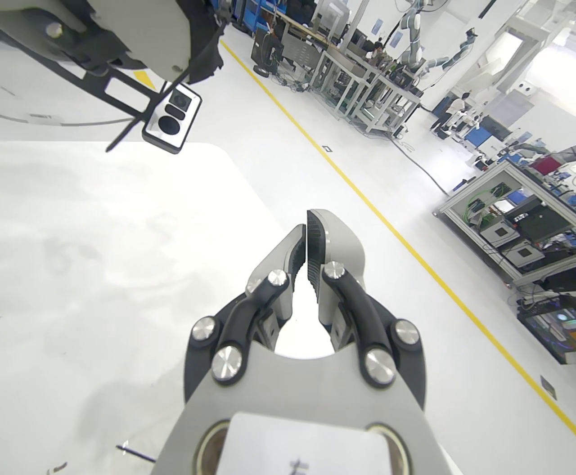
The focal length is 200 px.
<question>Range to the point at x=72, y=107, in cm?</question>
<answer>123.9 centimeters</answer>
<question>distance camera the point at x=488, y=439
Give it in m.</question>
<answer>1.121 meters</answer>
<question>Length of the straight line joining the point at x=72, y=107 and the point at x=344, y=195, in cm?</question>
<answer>207.7 centimeters</answer>
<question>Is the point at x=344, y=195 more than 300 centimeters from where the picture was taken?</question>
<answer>No</answer>
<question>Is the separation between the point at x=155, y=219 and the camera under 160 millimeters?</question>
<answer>No</answer>
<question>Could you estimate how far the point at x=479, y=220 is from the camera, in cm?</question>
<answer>254.6 centimeters</answer>
